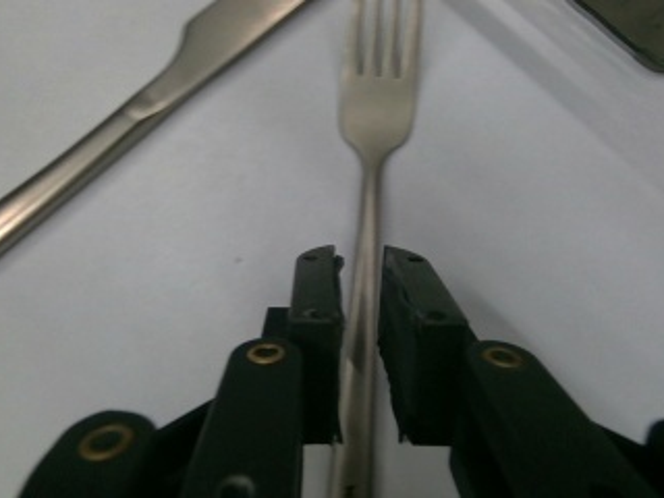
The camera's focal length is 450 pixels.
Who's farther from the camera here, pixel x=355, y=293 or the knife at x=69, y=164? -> I think the knife at x=69, y=164.
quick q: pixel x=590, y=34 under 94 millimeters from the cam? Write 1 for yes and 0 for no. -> 0
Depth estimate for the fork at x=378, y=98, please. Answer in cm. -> Maybe 14.2 centimeters.
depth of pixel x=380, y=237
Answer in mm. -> Roughly 135 millimeters from the viewpoint.
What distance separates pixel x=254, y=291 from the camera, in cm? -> Its depth is about 13.0 centimeters.
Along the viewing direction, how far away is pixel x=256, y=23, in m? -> That's 0.143 meters.
